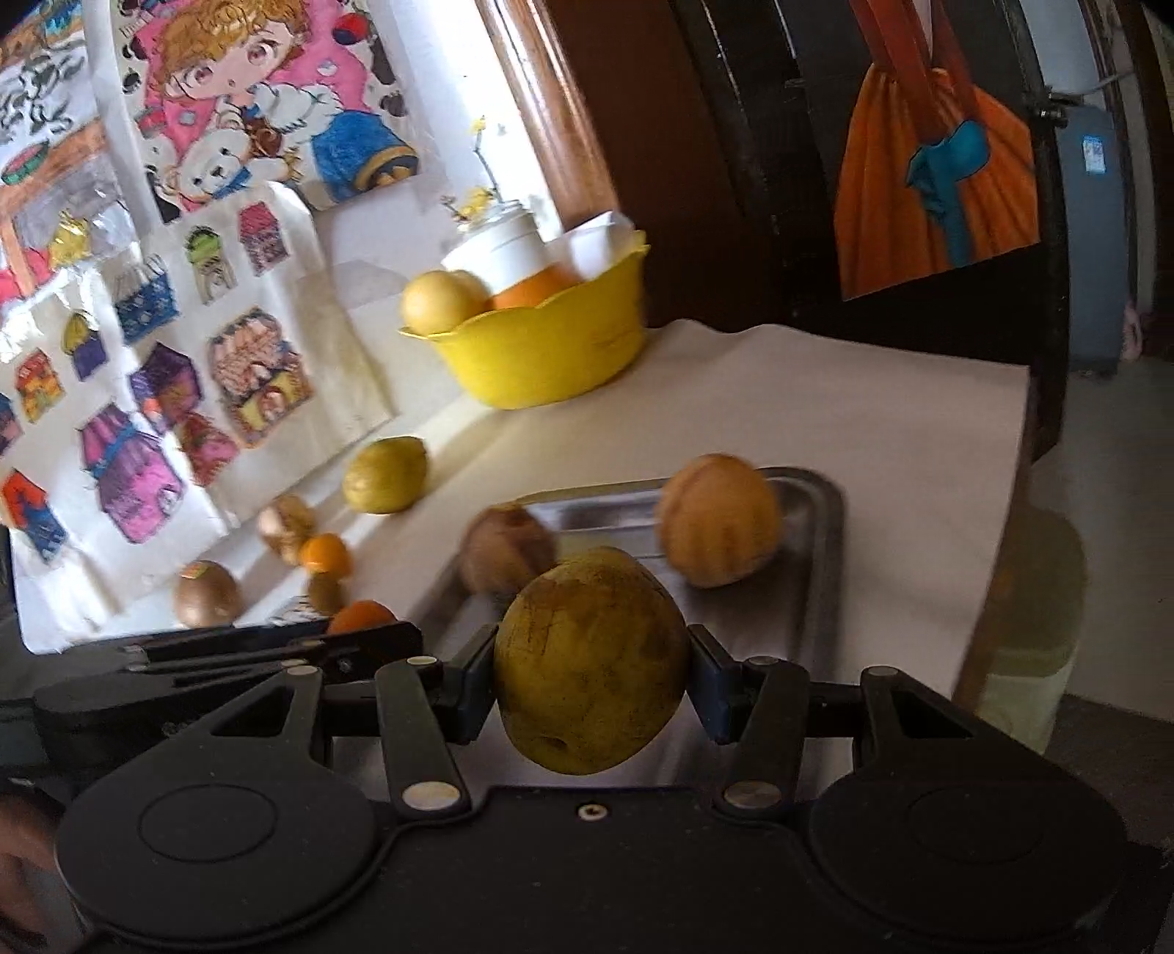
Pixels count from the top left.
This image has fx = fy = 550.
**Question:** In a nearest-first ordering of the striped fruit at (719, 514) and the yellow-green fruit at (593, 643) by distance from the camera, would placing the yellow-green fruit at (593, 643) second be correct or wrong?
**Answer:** Wrong

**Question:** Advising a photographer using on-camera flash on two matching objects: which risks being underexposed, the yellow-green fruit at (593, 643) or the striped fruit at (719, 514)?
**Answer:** The striped fruit

